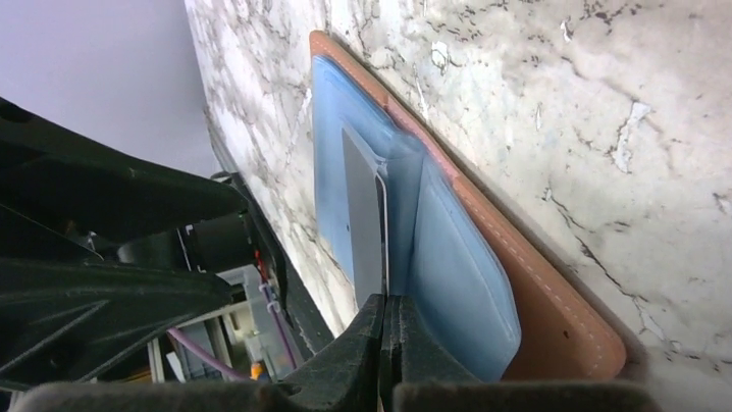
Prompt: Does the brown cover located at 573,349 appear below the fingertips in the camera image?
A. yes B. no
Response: A

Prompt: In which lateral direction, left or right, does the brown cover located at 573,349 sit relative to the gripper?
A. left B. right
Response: B

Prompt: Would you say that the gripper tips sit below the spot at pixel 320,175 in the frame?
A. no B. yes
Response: B

